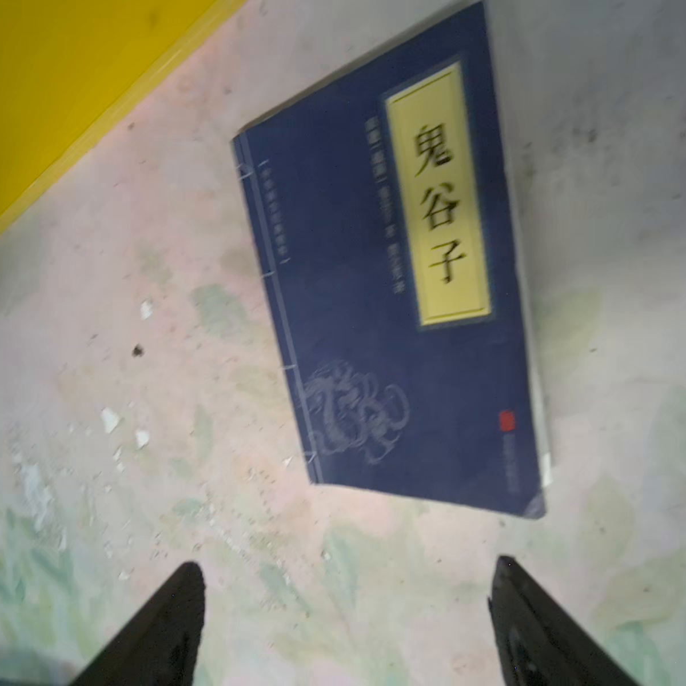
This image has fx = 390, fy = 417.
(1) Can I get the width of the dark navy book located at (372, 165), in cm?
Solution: 12.7 centimeters
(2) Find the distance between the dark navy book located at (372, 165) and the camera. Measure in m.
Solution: 0.177 meters
